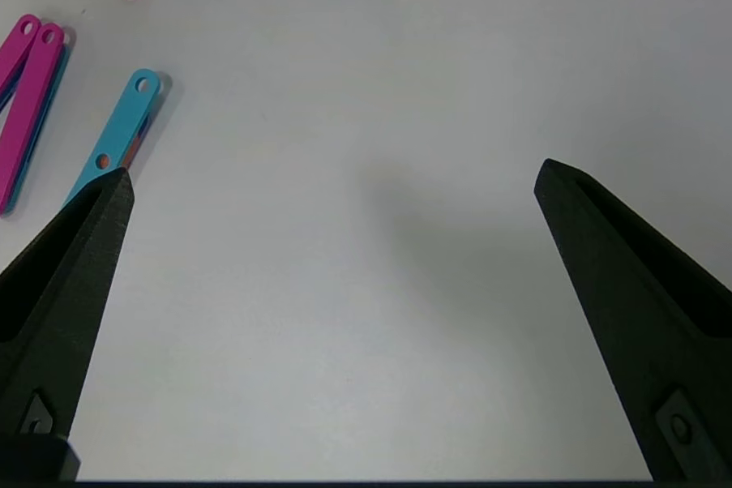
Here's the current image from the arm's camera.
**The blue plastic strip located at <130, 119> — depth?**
About 0.303 m

